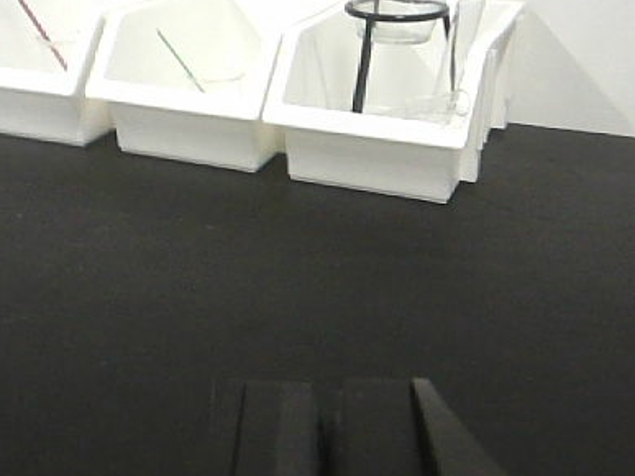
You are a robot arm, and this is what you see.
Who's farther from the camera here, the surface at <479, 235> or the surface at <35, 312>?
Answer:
surface at <479, 235>
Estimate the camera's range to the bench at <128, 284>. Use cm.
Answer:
49.8
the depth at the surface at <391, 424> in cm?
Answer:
10.2
